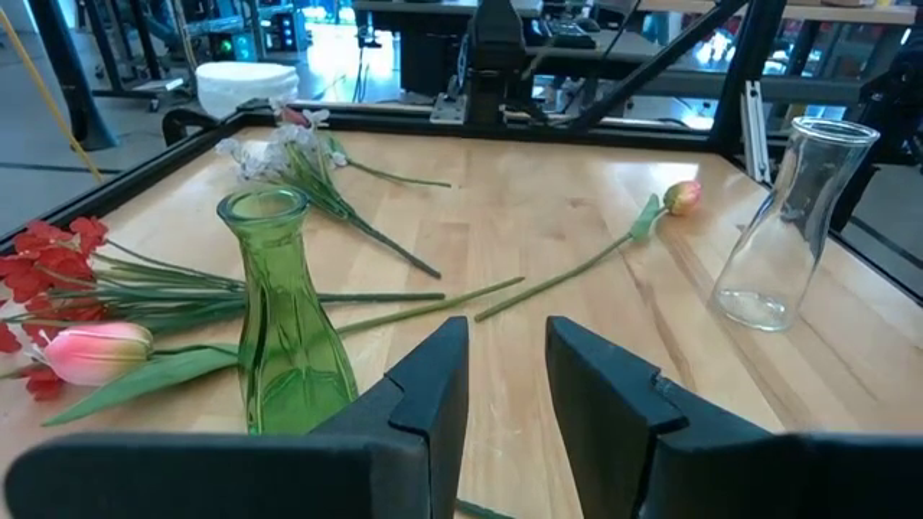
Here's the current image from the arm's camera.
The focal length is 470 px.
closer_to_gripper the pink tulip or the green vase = green vase
